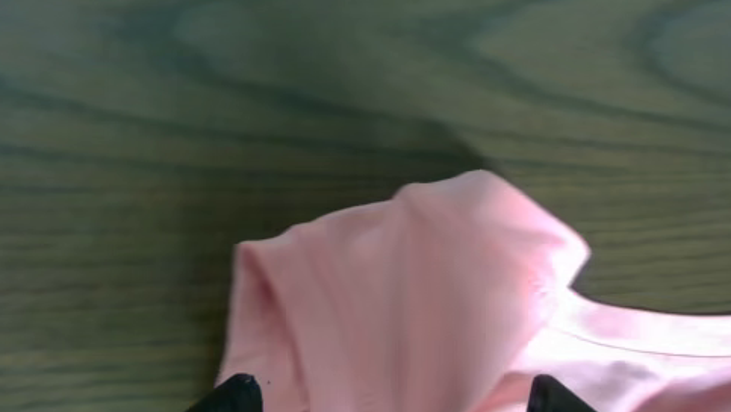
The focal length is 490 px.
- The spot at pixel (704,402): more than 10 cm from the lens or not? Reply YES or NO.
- YES
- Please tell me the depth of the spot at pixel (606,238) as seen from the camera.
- Roughly 19.2 cm
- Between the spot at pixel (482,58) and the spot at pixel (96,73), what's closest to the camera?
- The spot at pixel (96,73)
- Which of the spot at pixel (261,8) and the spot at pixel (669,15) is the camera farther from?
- The spot at pixel (669,15)
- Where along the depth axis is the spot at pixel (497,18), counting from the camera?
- Roughly 21.1 cm
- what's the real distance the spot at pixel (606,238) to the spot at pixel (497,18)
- Roughly 10.3 cm
